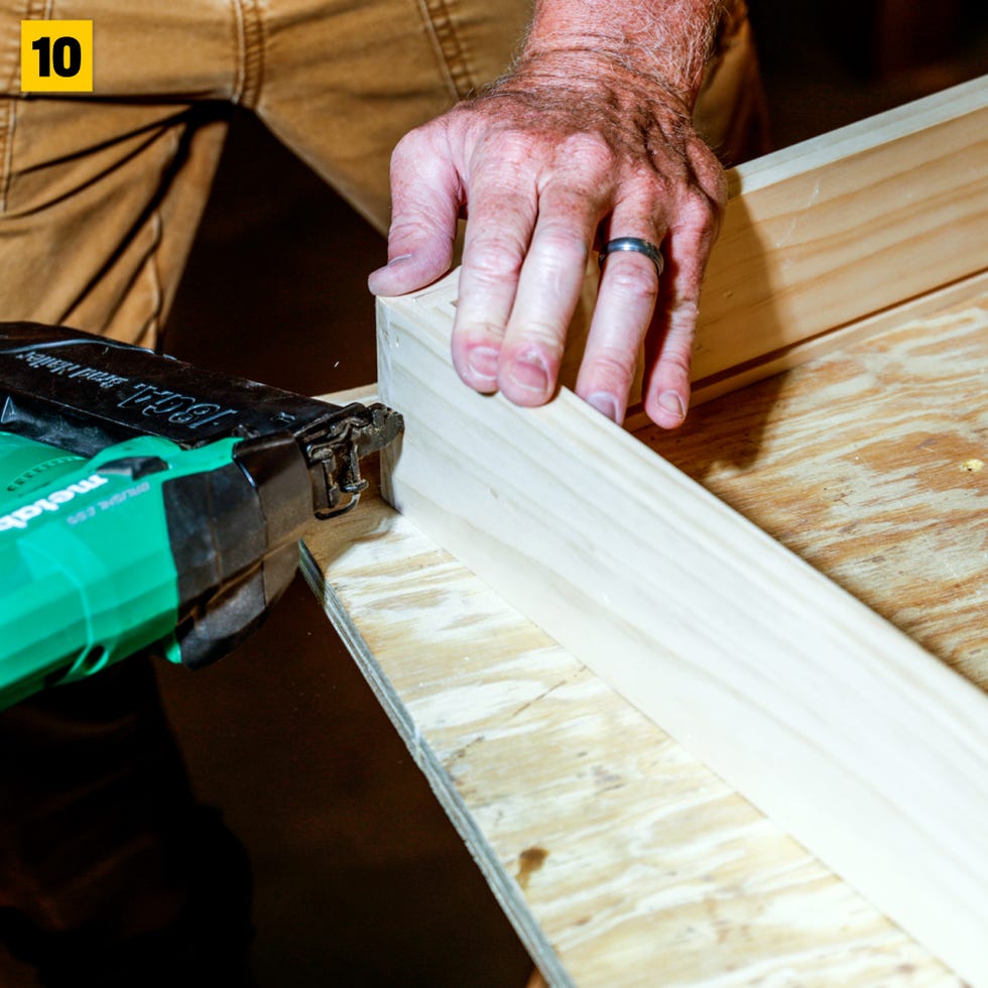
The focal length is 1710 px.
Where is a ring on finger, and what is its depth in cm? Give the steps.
Position in the image: (633, 248)
Edges: (601, 247), (661, 255)
Size in the image = √((661 - 601)² + (255 - 247)²) = 61 px
Physical size ≈ 2.1 cm
Depth = focal length · physical size / size in the image = 1710 · 2.1 / 61 = 58.9 cm
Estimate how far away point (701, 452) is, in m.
0.628
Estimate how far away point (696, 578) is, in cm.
49.3
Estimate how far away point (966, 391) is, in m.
0.644
